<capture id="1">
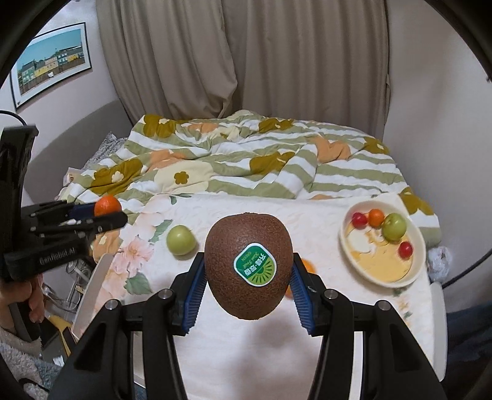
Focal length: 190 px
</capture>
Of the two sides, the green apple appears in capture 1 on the right.
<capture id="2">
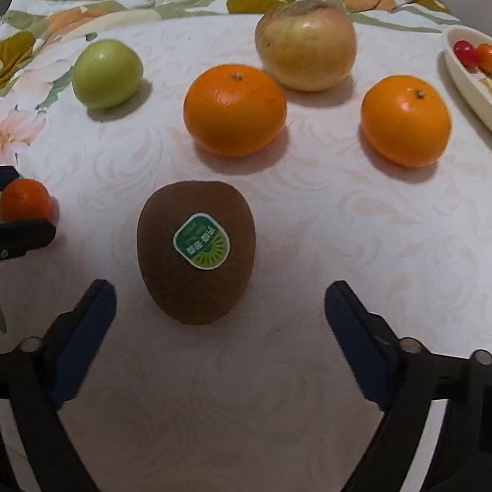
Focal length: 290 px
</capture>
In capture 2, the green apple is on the left.
